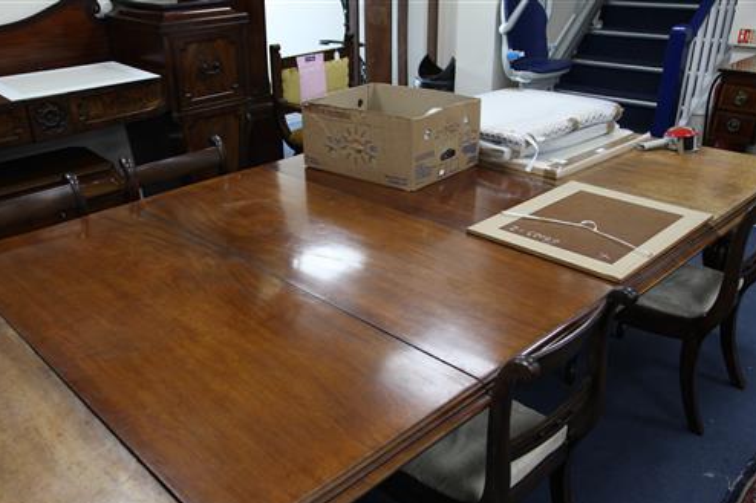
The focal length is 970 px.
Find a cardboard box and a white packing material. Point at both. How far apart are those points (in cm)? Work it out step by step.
Cardboard box: at (392, 135), depth ≈ 246.5 cm
White packing material: at (542, 120), depth ≈ 270.6 cm
Offset across the image ≈ 43.9 cm
Depth offset = 270.6 - 246.5 = 24.1 cm
Distance = sqrt(offset across the image^2 + depth offset^2) = sqrt(43.9^2 + 24.1^2) = 50.1 cm
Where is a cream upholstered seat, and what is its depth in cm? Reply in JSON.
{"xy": [472, 453], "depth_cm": 203.0}
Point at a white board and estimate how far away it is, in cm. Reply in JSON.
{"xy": [65, 80], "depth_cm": 329.0}
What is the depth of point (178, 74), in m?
3.38
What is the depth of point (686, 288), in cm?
268.0
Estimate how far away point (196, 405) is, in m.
1.72
